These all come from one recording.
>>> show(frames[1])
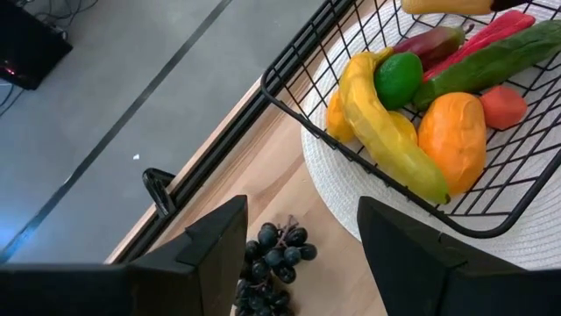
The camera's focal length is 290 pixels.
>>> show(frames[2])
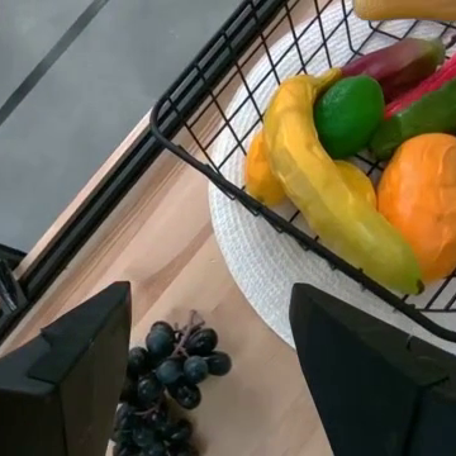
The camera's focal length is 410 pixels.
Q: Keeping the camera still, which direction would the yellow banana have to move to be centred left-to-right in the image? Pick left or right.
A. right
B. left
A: B. left
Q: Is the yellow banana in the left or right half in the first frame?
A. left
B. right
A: B. right
